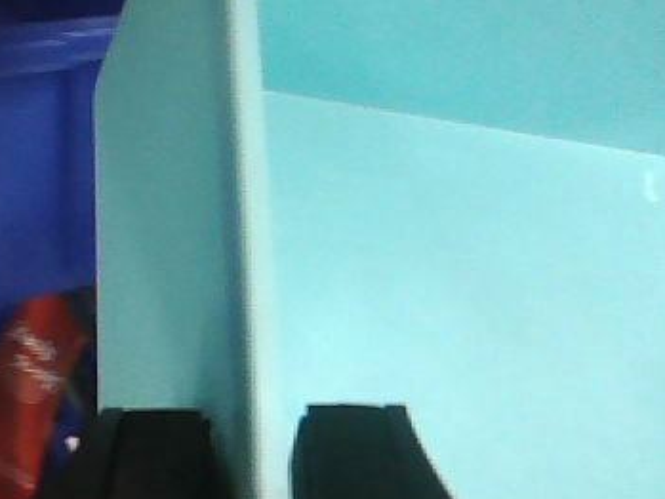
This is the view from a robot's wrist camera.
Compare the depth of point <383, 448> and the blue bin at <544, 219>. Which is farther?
The blue bin at <544, 219>
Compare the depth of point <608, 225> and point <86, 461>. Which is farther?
Point <608, 225>
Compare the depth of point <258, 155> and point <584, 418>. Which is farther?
Point <584, 418>
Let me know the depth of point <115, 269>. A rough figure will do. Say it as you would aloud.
Twenty centimetres
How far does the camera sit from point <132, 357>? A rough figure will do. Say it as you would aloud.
Eighteen centimetres
